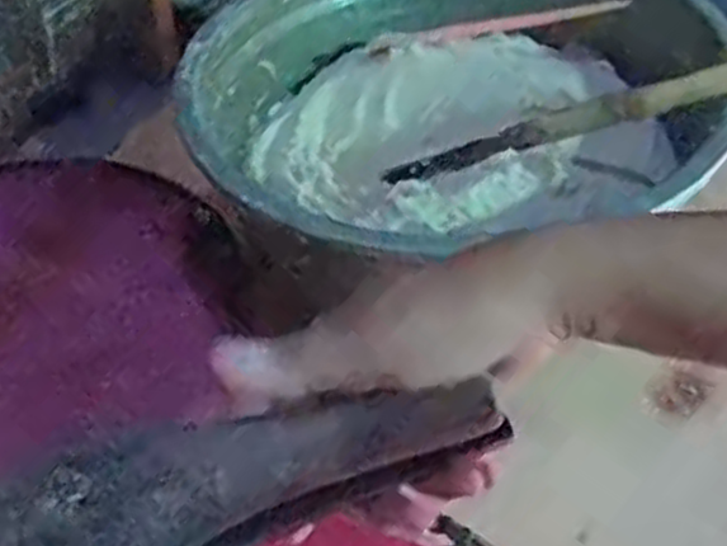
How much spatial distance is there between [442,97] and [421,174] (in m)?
0.110

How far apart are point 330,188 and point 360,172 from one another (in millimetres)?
32

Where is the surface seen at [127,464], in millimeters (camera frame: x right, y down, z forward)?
(-84, 68, 357)

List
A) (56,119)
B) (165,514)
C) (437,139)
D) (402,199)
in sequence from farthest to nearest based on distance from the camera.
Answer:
1. (56,119)
2. (437,139)
3. (402,199)
4. (165,514)

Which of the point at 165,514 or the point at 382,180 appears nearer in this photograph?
the point at 165,514

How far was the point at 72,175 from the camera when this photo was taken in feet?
3.051

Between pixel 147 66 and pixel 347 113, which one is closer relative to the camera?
pixel 347 113

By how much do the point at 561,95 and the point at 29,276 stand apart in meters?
0.471

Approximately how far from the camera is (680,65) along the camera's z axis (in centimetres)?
84.5

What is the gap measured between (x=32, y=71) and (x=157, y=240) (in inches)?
17.29

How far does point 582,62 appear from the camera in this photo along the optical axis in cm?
86.1

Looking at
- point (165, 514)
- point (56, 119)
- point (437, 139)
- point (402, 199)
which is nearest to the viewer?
point (165, 514)

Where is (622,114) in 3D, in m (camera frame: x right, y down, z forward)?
(0.182, -0.112, 0.716)

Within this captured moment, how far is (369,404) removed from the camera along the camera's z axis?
364 millimetres

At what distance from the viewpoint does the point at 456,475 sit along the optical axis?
15.36 inches

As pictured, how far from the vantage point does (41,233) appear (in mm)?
883

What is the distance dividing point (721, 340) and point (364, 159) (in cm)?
45.3

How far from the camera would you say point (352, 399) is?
1.189 feet

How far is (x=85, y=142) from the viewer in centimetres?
125.1

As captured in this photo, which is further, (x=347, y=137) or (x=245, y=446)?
(x=347, y=137)

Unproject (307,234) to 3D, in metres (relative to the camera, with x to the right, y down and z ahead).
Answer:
(-0.036, -0.025, 0.634)

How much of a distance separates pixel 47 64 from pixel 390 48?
523 millimetres

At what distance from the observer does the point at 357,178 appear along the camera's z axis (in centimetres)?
78.3
